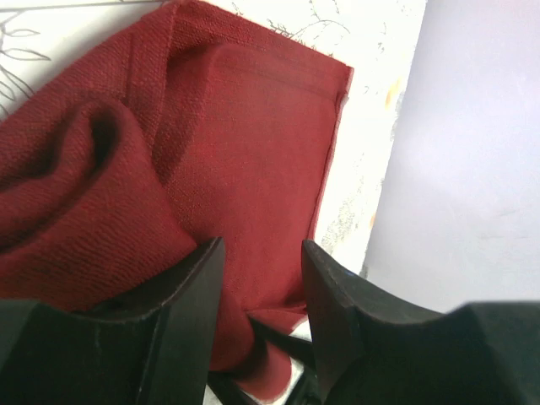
Which is farther from the spot the photo was taken from, pixel (396, 82) or pixel (289, 317)? pixel (396, 82)
From the camera, how far is pixel (490, 257), in centimeters? Number only. 57.0
Which one's nearer, pixel (206, 214) or pixel (207, 85)? pixel (207, 85)
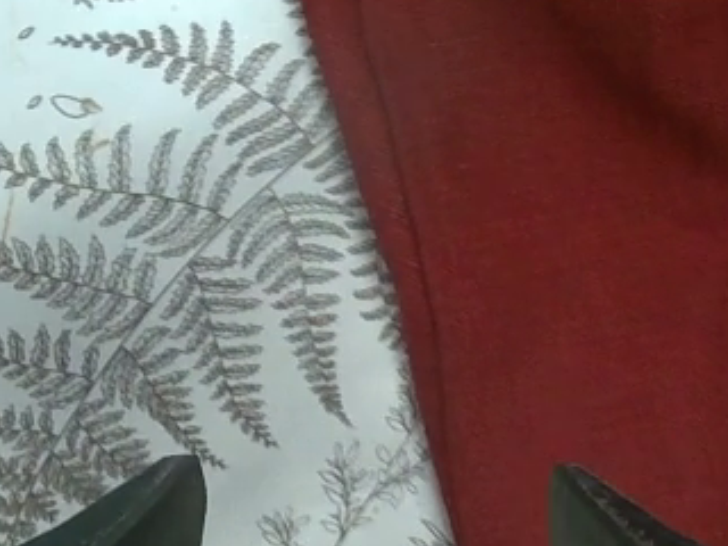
From the camera, how far is pixel (303, 460), in centimeters? Number only. 20.6
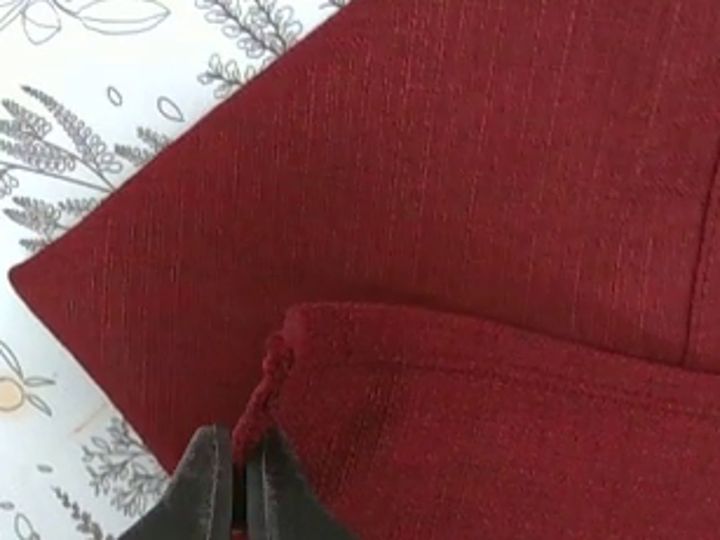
From the camera, how far is pixel (435, 219), in centimeters? Number only. 22.3
